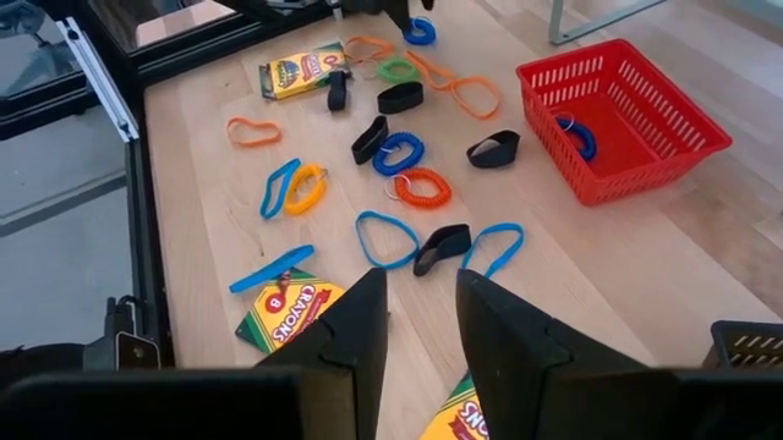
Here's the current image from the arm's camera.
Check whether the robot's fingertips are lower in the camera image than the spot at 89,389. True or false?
false
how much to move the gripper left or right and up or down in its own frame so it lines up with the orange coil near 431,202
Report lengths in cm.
right by 2.8 cm, down by 6.1 cm
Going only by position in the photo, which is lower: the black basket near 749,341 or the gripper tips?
the black basket near 749,341
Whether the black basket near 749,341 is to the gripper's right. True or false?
true
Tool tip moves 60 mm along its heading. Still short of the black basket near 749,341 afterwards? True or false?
true
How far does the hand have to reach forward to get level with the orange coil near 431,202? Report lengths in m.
0.258 m
